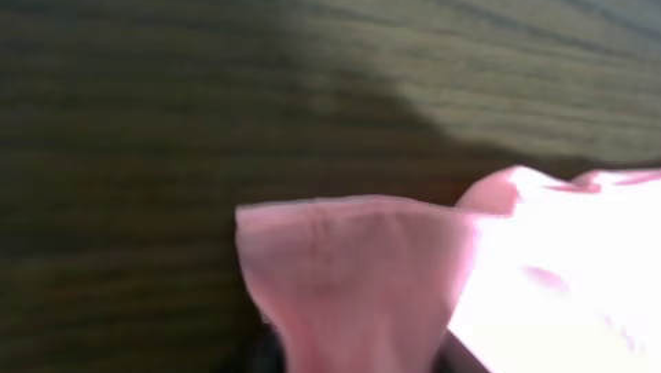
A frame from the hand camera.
<question>Please report the distance between the lens and point (489,32). Give it in m.</question>
<answer>0.125</answer>
<question>Estimate the distance between the camera and point (400,179). Give it in m.</question>
<answer>0.114</answer>
<question>What depth would a depth sensor at the camera report for point (660,87), in m?</question>
<answer>0.158</answer>
